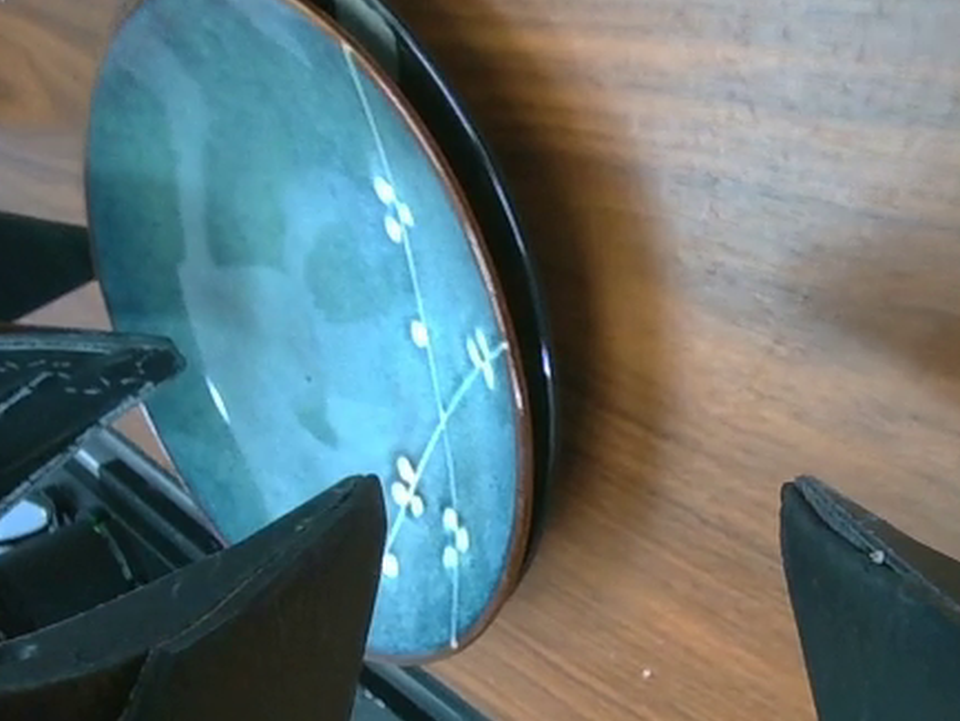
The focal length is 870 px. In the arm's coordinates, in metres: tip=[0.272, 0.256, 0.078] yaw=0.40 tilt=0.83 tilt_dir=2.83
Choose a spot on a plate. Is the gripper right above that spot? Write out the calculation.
Plate: pixel (286, 226)
Where the gripper would land: (767, 380)
Error right in the picture ≈ -0.155 m
Error up in the picture ≈ 0.018 m
Picture right, in the arm's axes = (cos(yaw), sin(yaw)) = (cos(0.40), sin(0.40)) = (0.921, 0.389)
Picture up, in the arm's axes = (-sin(yaw), cos(yaw)) = (-0.389, 0.921)
Move = error right * picture right + error up * picture up = -0.155 * (0.921, 0.389) + 0.018 * (-0.389, 0.921) = (-0.150, -0.044) m
Target = tip + move = (0.272, 0.256) + (-0.150, -0.044) = (0.122, 0.212) m
Distance to move = sqrt((-0.150)^2 + (-0.044)^2) = 0.156 m
Lined up (within 0.02 m)? 0.156 >= 0.02, so no
